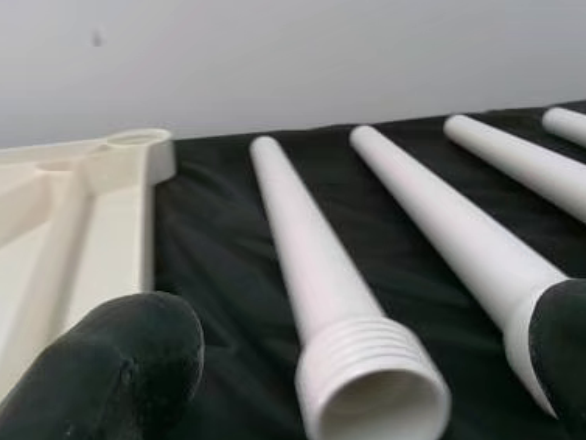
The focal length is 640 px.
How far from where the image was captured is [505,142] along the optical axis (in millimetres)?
490

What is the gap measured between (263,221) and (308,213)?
6.4 centimetres

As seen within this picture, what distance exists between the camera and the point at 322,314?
0.797 feet

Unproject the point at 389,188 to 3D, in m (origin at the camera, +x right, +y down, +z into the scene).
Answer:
(0.068, -0.021, 0.441)

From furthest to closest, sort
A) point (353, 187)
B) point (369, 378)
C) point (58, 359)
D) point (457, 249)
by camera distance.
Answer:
point (353, 187) > point (457, 249) > point (369, 378) > point (58, 359)

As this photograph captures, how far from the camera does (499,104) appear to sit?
0.680 m

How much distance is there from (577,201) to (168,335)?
34.9 cm

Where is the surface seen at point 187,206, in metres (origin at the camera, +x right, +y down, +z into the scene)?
(-0.075, -0.010, 0.456)

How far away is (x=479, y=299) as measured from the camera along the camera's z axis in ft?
0.941

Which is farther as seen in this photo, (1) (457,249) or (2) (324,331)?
(1) (457,249)

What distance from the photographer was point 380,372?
0.211 meters

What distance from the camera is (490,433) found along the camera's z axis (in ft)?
0.712

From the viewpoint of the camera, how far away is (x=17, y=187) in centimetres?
43.0

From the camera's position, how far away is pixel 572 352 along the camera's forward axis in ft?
0.278

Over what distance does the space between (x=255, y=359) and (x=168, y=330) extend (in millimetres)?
185

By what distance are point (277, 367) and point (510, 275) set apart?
0.106 m

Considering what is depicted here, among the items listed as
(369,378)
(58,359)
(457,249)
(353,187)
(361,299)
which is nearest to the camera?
(58,359)

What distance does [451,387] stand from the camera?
24.3 centimetres

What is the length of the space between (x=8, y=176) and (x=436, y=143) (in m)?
0.352

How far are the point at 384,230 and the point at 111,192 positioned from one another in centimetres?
21.7

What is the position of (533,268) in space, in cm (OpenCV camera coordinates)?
(10.2, 2.0, 26.2)

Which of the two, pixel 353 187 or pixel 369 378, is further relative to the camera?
pixel 353 187

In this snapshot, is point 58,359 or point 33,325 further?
point 33,325
